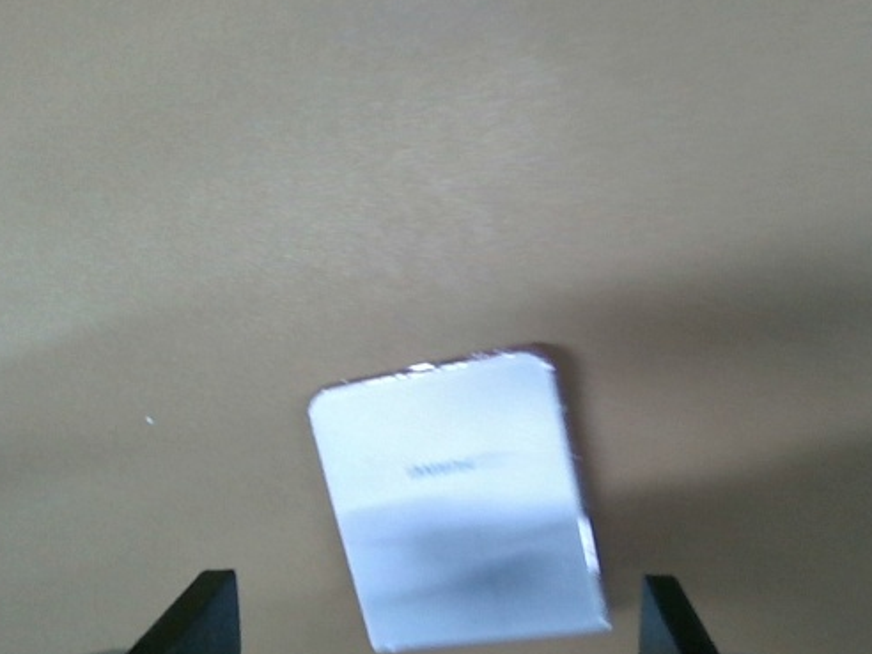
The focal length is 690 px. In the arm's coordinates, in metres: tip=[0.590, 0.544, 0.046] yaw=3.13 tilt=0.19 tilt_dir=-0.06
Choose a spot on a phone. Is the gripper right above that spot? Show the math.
Phone: at (461, 500)
Going straight down, the gripper lands at: (473, 540)
Gap right in the image: about -0.004 m
Gap up in the image: about 0.011 m
Image right, in the arm's axes = (cos(yaw), sin(yaw)) = (cos(3.13), sin(3.13)) = (-1.000, 0.012)
Image up, in the arm's axes = (-sin(yaw), cos(yaw)) = (-0.012, -1.000)
Move = gap right * image right + gap up * image up = -0.004 * (-1.000, 0.012) + 0.011 * (-0.012, -1.000) = (0.004, -0.011) m
Target = tip + move = (0.590, 0.544) + (0.004, -0.011) = (0.594, 0.533) m
Length of the move = sqrt(0.004^2 + (-0.011)^2) = 0.012 m
Lined up (within 0.02 m)? 0.012 < 0.02, so yes
